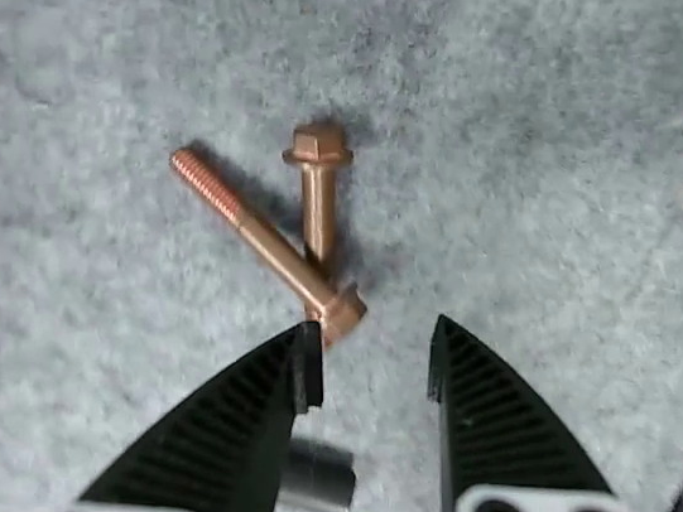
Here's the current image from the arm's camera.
Kindly provide the distance between the long bolt near column 261, row 237 and the grey bench near column 559, row 139. No need to be exact.
0.09 meters.
Which one is closer up, the small grey cylinder near column 320, row 477 or the short bolt near column 317, row 194?
The short bolt.
For this image, determine the depth of the grey bench near column 559, row 139. No need to be exact.
0.17 meters.
Need depth of the long bolt near column 261, row 237 from the camera. No need to be exact.
0.16 meters.
What's the camera depth reading for the spot at column 482, row 177? No need to be exact.
0.17 meters.
